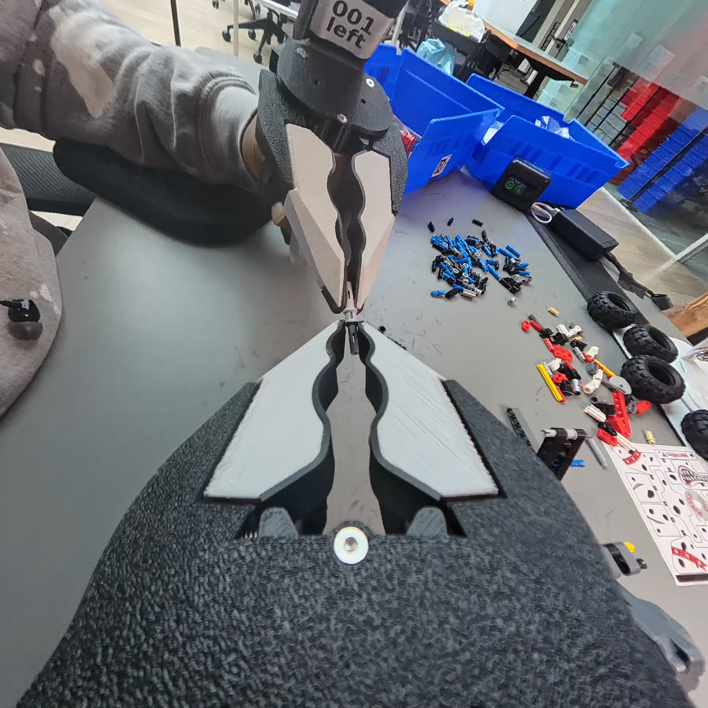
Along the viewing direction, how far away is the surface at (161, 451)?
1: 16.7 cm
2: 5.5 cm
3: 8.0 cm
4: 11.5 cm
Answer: 1
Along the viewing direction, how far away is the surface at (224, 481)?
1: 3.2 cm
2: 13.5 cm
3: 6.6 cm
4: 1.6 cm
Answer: 3
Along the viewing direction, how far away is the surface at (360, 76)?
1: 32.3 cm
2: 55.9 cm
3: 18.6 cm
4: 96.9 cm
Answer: 3
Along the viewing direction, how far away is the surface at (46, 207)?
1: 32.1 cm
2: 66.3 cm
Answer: 1
